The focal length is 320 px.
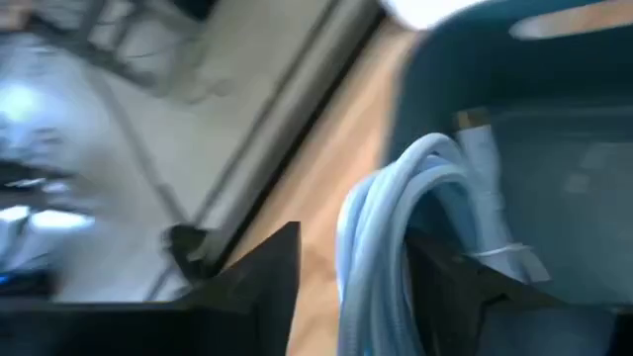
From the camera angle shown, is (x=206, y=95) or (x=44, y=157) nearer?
(x=206, y=95)

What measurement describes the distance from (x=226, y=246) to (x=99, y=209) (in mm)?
2785

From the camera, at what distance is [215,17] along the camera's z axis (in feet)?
7.46

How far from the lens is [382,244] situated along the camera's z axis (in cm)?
9.3

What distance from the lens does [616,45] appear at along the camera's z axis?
0.14m

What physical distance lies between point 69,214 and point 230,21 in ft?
6.75

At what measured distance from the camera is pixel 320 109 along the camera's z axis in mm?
282

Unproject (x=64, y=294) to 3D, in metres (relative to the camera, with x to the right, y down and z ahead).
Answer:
(-1.995, 0.882, 2.485)

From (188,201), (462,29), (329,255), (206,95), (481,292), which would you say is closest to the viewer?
(481,292)

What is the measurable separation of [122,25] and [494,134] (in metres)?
3.12

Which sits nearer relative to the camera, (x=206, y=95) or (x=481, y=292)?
(x=481, y=292)

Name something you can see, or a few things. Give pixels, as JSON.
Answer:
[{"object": "light blue cable coil", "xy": [396, 227]}]

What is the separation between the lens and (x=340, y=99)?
279 mm

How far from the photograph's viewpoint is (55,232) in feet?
9.11

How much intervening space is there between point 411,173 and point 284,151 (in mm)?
195

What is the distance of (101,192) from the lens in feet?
8.51

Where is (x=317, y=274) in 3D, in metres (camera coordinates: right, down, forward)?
(-0.001, 0.072, 0.247)

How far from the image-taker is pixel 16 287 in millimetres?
2296
